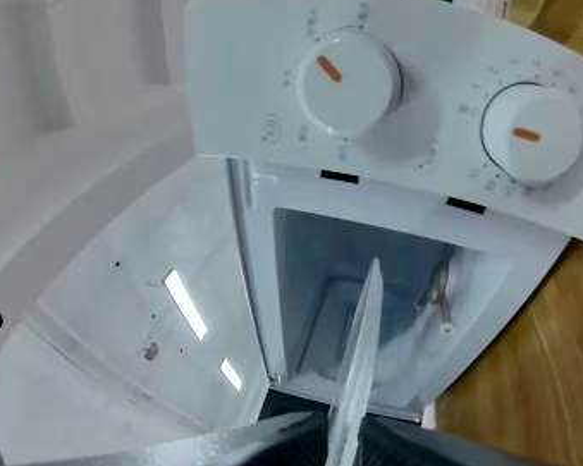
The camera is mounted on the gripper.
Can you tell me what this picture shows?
A wide-angle close-up shows a white appliance with two dials and its door open, beside a wood-grain surface, with a pale gripper tip pointing toward the inside.
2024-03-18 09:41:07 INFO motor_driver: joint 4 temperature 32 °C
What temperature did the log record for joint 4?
The log recorded 32 °C for joint 4.
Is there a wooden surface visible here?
Yes, there is.
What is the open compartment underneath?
The open compartment is under the white panel with the two round knobs.
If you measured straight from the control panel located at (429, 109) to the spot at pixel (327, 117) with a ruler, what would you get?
Around 4.1 centimeters, point to point.
